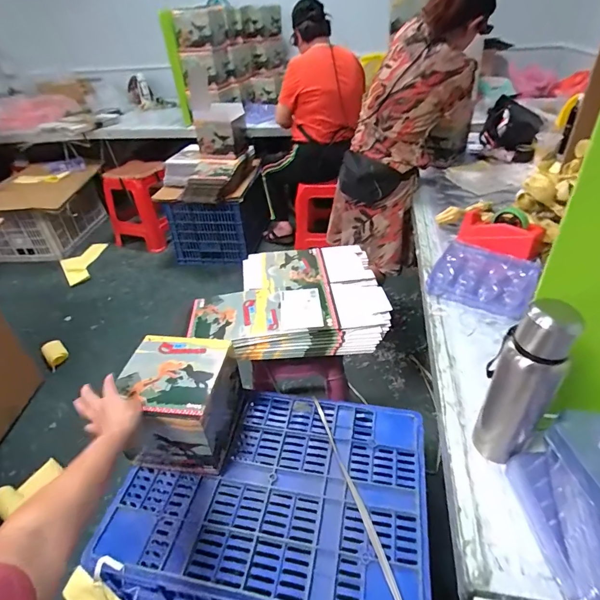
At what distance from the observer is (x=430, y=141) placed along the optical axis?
1.52m

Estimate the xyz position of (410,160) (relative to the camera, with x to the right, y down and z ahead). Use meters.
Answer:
(0.376, -0.476, 1.311)

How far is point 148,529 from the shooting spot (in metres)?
0.78

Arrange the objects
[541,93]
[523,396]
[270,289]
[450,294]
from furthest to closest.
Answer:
[541,93] → [270,289] → [450,294] → [523,396]

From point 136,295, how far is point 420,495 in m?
1.79

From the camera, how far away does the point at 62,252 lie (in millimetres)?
2425

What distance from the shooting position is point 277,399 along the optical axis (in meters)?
1.02

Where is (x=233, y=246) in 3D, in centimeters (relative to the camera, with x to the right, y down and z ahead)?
(-38.8, -31.2, 224.9)

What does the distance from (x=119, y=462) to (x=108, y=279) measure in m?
1.25

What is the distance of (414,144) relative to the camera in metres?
1.30

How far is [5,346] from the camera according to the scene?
1481mm

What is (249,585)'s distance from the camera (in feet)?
2.28

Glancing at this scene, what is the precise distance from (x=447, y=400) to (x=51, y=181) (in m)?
2.58

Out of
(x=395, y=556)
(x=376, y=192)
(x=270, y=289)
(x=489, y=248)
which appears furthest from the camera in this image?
(x=376, y=192)

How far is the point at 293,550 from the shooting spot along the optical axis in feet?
2.43

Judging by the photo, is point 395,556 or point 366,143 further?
point 366,143

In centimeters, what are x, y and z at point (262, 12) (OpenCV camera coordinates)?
(-22.5, -171.4, 228.7)

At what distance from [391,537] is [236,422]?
43.0 cm

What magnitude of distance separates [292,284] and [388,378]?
670 mm

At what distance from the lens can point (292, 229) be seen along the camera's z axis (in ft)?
7.93

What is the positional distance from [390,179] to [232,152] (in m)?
1.06

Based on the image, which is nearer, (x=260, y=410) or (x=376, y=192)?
(x=260, y=410)
